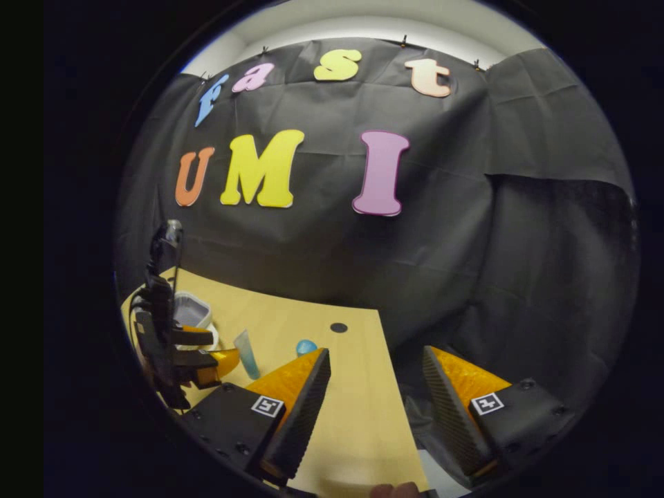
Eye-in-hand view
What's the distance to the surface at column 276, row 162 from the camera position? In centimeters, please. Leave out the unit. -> 74.7
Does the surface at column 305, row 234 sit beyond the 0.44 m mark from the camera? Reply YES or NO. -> YES
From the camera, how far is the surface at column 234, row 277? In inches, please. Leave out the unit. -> 34.7
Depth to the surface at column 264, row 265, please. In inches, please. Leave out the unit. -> 33.1
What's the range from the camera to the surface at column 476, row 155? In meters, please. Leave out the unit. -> 0.676
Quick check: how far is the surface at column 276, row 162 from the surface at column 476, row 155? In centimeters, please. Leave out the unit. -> 74.3
